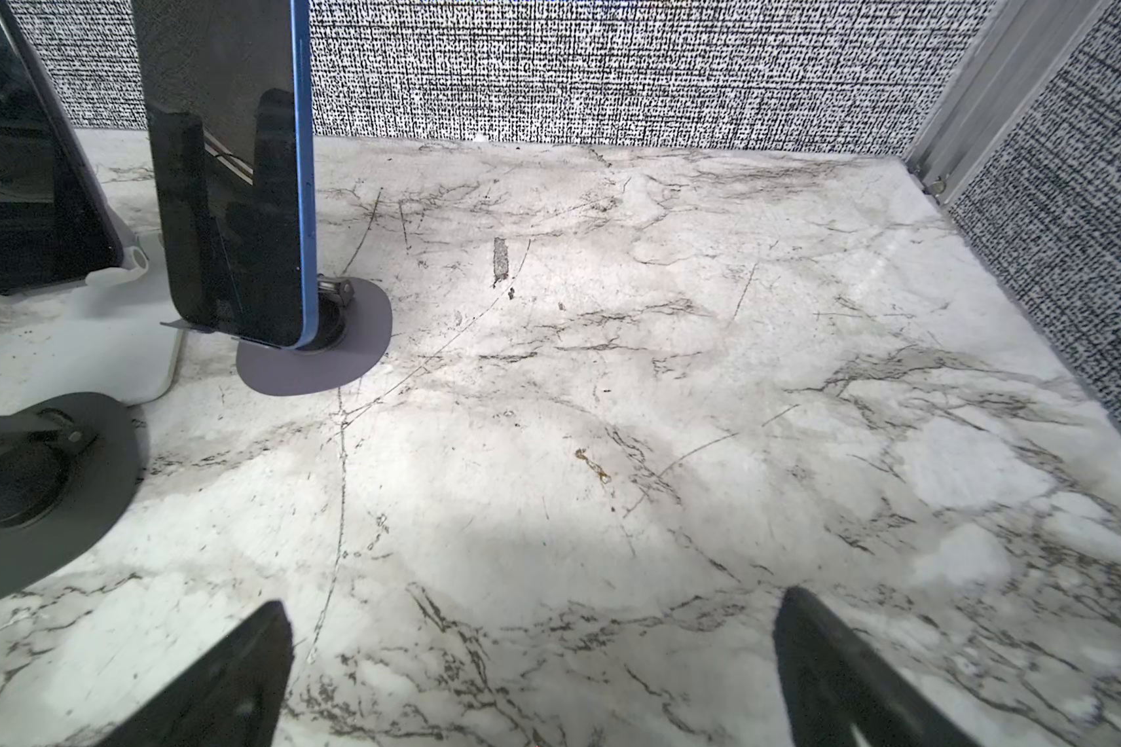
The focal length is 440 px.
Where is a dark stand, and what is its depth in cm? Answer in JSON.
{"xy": [24, 497], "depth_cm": 17.6}
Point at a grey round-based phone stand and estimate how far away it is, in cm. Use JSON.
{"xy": [277, 372], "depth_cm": 22.4}
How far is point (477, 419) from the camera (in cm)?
20.6
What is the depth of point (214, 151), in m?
0.160
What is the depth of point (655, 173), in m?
0.335
